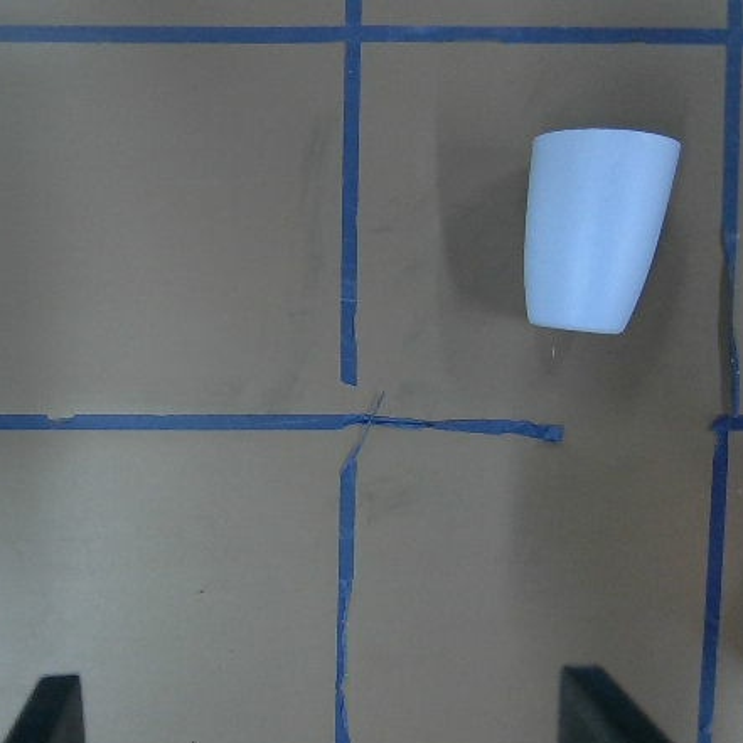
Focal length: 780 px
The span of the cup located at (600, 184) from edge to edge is 0.071m.
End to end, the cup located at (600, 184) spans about 0.110m.
